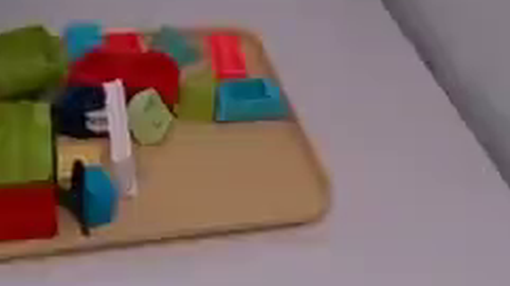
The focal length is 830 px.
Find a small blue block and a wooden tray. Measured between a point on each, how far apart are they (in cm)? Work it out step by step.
Small blue block: pixel (250, 100), depth: about 69.9 cm
Wooden tray: pixel (221, 176), depth: about 65.1 cm
Difference in the image plane: about 6.8 cm
Depth difference = 69.9 - 65.1 = 4.8 cm
Total distance = sqrt(difference in the image plane^2 + depth difference^2) = sqrt(6.8^2 + 4.8^2) = 8.3 cm
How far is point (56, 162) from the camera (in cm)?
62.5
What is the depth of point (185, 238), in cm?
60.4
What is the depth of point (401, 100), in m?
0.756
